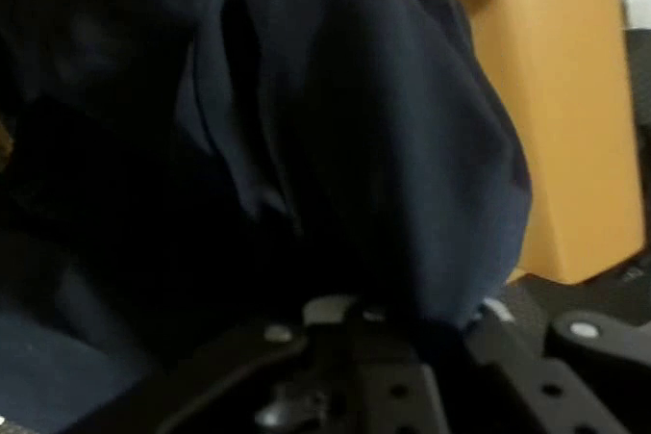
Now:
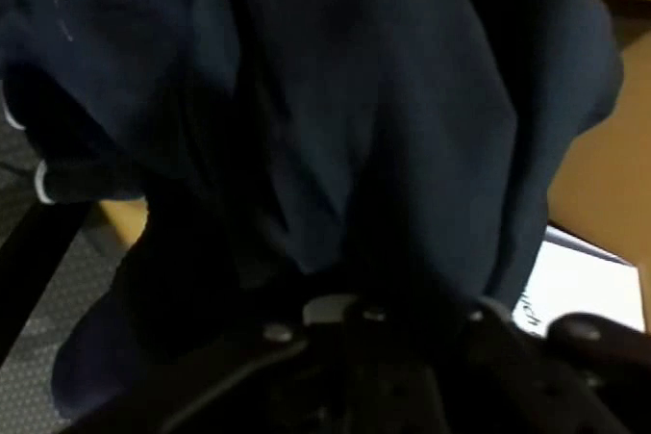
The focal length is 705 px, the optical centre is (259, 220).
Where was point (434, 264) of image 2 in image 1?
moved
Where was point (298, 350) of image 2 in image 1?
on the gripper
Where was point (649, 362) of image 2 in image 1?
on the gripper
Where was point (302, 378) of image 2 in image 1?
on the gripper
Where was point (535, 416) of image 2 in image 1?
on the gripper
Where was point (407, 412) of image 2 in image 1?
on the gripper
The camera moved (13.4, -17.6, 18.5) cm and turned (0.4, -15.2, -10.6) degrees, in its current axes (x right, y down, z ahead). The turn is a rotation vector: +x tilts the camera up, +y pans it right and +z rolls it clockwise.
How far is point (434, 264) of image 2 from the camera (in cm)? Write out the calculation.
Same point in image 1: it moved, so can't triangulate
Depth ≈ 13.3 cm
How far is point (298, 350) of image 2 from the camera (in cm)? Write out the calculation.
Same point in image 1: it moves with the camera, so can't triangulate
Depth ≈ 12.0 cm
